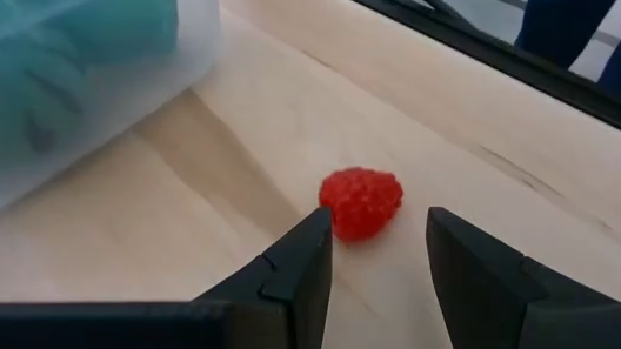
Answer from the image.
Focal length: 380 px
**Question:** how far in front of the tool tip is the red berry, along the approach
Give it in millimeters.
**Answer:** 14 mm

**Question:** left/right + up/down from the gripper axis to the red berry
Give it in millimeters.
**Answer:** 7 mm to the left, then 4 mm up

